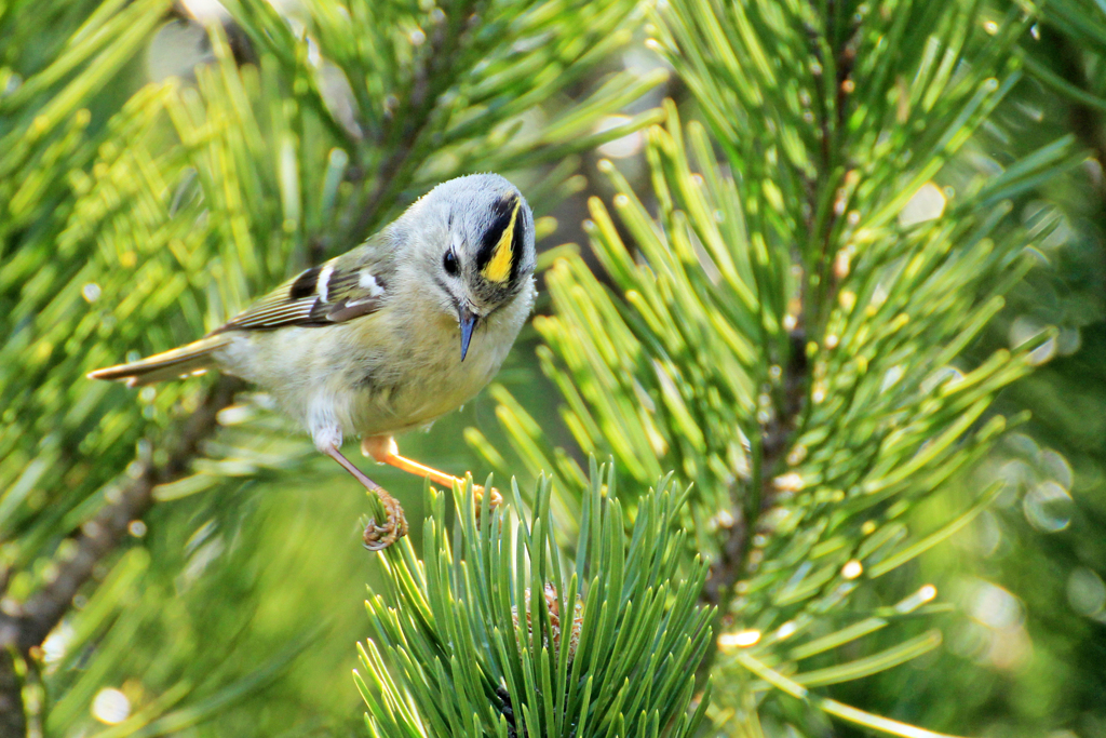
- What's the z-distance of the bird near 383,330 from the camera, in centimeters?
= 22.0
